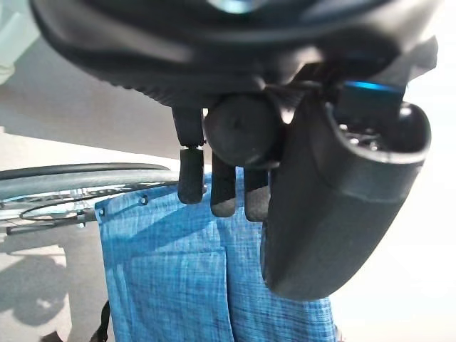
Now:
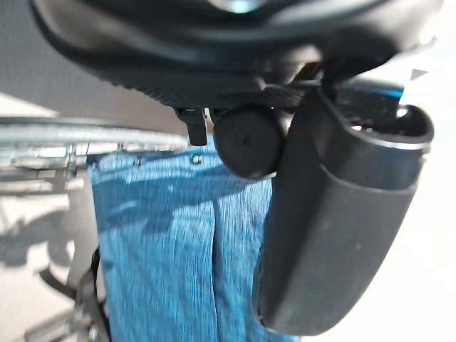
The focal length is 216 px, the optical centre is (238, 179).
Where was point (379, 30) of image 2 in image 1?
on the gripper
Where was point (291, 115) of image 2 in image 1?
on the gripper
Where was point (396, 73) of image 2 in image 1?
moved
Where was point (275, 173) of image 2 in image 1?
on the gripper
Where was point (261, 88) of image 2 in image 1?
on the gripper
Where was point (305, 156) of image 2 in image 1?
on the gripper
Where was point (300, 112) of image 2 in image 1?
on the gripper
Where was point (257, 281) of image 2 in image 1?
on the gripper
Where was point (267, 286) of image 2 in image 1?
on the gripper
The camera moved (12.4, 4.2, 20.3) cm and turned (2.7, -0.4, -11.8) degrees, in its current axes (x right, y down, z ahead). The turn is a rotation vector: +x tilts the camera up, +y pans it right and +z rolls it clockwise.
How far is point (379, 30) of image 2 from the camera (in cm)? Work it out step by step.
In image 1: it moves with the camera, so can't triangulate
Depth ~ 4.8 cm
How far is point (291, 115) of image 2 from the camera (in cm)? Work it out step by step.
In image 1: it moves with the camera, so can't triangulate
Depth ~ 6.9 cm
